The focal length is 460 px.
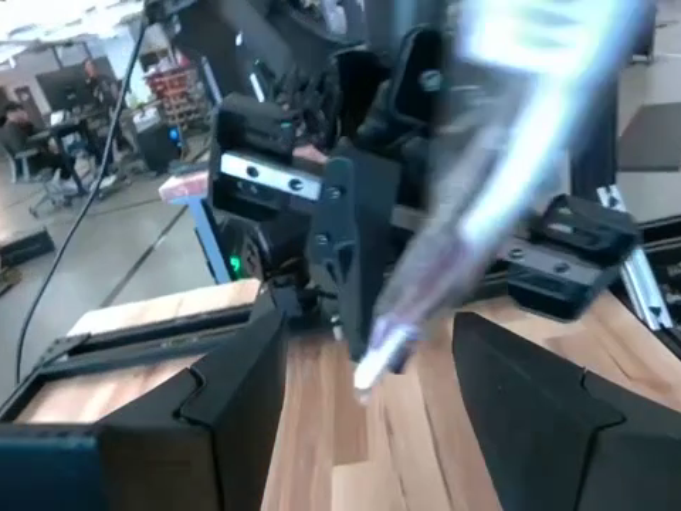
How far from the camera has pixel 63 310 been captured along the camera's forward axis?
2.845 meters

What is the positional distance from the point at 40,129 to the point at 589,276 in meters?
5.371

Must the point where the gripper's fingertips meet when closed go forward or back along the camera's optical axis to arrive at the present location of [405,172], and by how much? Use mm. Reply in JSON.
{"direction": "forward", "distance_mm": 89}

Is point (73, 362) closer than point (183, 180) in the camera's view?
Yes

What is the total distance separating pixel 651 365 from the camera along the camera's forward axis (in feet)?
1.337

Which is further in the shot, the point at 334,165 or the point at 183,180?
the point at 183,180

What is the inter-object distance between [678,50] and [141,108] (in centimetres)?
504.9

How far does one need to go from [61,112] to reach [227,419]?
212.97 inches

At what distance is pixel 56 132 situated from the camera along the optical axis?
14.726ft

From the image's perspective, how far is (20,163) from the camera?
4431mm

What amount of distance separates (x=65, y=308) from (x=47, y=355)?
8.494 feet

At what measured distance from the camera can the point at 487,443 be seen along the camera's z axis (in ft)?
0.294

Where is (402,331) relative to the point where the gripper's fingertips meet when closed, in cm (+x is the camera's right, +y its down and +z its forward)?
(1.1, 0.3, 2.7)

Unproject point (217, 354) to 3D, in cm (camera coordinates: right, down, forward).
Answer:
(-2.2, 1.7, 8.0)

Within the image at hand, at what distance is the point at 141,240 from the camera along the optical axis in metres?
3.691

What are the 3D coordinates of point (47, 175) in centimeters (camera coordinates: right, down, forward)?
(-297.0, -81.1, 455.3)

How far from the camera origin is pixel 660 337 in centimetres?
43.6

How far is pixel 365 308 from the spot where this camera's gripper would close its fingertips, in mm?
49

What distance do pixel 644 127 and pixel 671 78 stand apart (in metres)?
0.848

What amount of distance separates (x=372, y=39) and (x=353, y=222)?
127 mm

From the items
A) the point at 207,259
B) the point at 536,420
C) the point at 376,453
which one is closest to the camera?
the point at 536,420

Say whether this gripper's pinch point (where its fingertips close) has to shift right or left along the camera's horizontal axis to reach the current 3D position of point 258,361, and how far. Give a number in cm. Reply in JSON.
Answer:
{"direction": "left", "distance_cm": 2.1}

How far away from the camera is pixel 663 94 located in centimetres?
346.7

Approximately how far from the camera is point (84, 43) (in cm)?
447.6

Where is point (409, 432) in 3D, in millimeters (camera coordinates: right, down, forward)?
(60, 156, 405)

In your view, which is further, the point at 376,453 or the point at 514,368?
the point at 376,453

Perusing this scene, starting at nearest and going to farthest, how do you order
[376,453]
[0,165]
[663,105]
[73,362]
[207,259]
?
[376,453], [73,362], [207,259], [663,105], [0,165]
